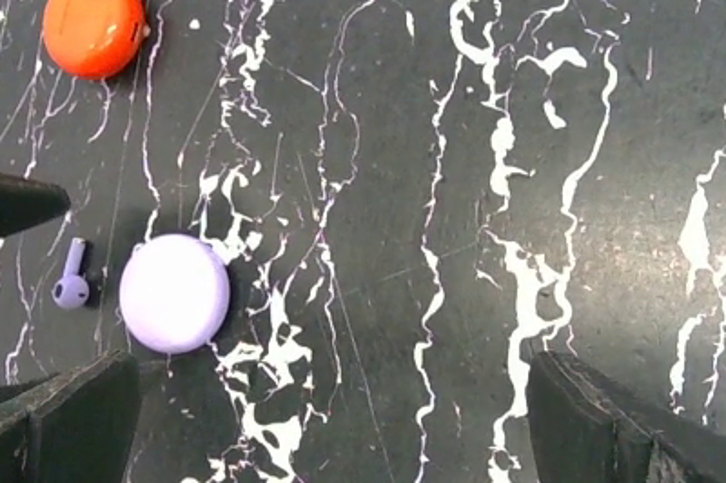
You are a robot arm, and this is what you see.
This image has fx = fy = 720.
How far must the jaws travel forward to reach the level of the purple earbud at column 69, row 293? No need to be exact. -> ~0.12 m.
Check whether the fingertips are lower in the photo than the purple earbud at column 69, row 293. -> Yes.
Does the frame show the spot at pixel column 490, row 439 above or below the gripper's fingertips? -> Below.
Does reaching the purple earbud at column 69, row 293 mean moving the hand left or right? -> Left.
